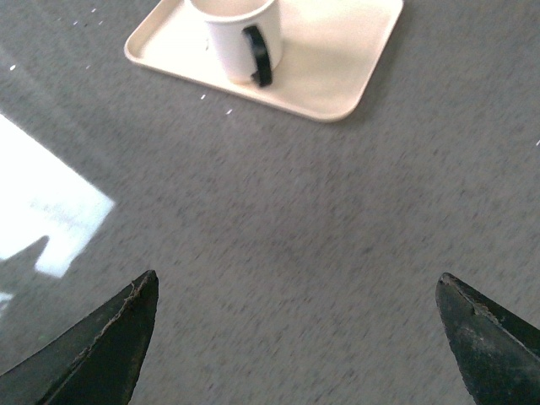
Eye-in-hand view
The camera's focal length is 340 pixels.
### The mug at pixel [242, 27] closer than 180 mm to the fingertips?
No

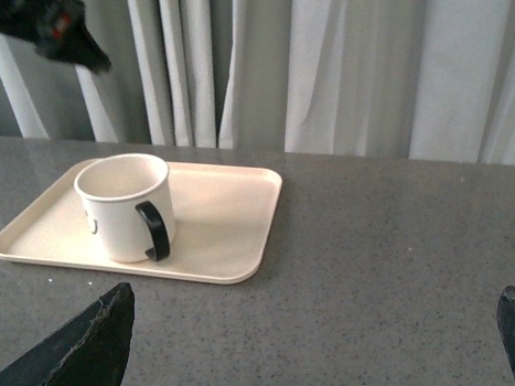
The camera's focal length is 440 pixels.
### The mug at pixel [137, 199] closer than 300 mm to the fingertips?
No

